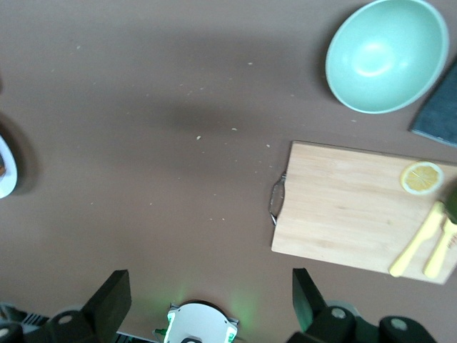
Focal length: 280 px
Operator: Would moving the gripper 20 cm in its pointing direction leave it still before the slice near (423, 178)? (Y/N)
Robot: Y.
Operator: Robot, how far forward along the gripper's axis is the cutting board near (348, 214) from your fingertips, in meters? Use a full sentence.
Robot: Along the tool axis, the cutting board near (348, 214) sits beyond the tool tip by 0.320 m.
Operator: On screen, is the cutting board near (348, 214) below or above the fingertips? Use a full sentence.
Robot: In the image, the cutting board near (348, 214) is above the fingertips.
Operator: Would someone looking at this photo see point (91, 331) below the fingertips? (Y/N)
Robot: Y.
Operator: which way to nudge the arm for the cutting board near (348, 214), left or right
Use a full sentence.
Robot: Relative to the gripper, the cutting board near (348, 214) is on the right.
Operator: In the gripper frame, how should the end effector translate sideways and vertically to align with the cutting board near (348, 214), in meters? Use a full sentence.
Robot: The in-plane displacement from the gripper axis to the cutting board near (348, 214) amounts to 0.224 m to the right and 0.053 m down.
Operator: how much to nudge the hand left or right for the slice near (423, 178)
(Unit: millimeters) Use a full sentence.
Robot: The off-center distance of the slice near (423, 178) from the gripper centerline is 318 mm to the right.
